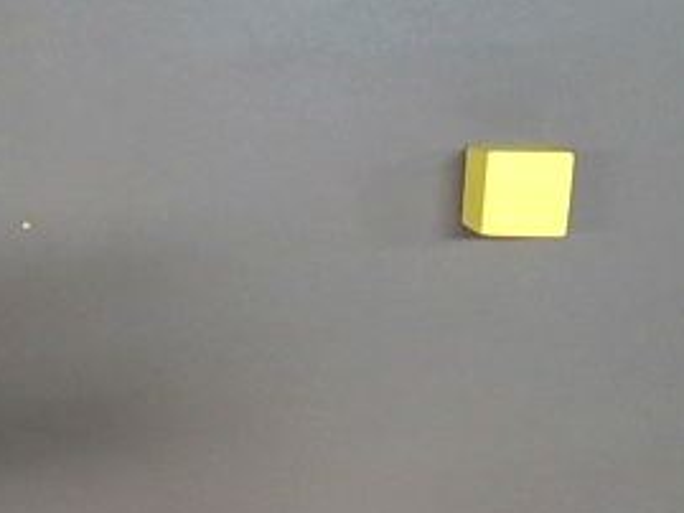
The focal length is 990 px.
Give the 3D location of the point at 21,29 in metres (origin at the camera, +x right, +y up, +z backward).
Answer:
(-0.192, 0.136, -0.576)

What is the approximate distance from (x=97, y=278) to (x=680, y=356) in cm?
37.6

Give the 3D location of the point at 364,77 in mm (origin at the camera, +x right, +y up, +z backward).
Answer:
(11, 107, -608)

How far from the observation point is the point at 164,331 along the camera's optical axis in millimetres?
619

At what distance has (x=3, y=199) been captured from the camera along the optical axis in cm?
59.1

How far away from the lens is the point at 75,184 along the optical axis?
0.596m

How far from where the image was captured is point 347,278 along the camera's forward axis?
62.8 cm

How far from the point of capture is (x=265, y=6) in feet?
1.947

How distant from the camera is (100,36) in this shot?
1.914 ft

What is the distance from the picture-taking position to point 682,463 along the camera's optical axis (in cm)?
67.8

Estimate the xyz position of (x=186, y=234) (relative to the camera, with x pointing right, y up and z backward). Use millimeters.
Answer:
(-98, 13, -611)

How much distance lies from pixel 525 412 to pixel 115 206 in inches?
11.63

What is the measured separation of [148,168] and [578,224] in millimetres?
269

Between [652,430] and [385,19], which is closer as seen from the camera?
[385,19]

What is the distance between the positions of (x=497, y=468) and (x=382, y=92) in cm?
25.7

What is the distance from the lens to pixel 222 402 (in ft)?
2.073

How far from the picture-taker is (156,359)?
622 millimetres

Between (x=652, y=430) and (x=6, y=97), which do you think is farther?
(x=652, y=430)

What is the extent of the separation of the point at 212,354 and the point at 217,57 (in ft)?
0.606

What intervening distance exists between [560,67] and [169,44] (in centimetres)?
23.5

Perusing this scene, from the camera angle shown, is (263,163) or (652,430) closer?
(263,163)
